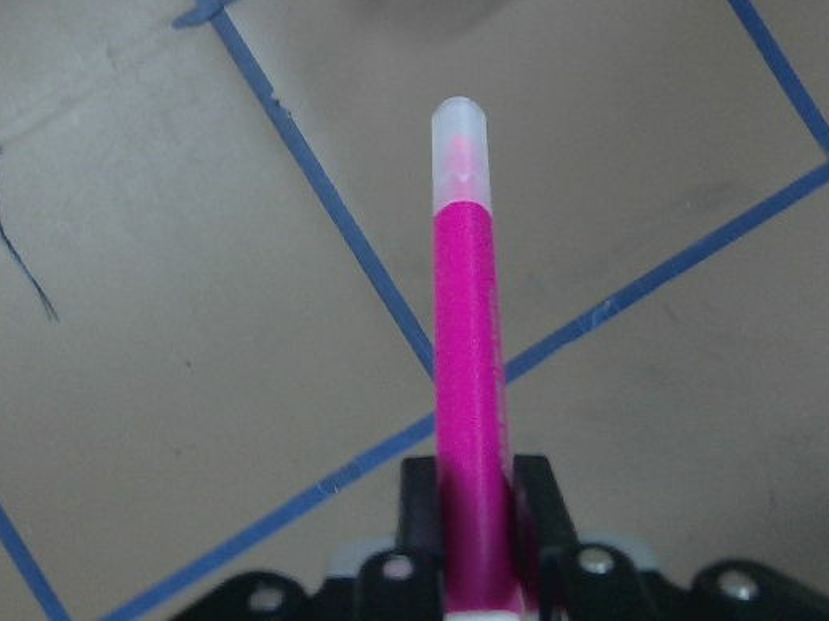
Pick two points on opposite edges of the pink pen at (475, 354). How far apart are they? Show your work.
Physical span: about 1.4 cm
Edge pixels: (435, 357), (499, 353)
Span in pixels = sqrt((499 - 435)^2 + (357 - 353)^2) = 64 px
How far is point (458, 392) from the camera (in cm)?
15.7
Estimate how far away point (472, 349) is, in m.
0.161
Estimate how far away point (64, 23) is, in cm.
39.2
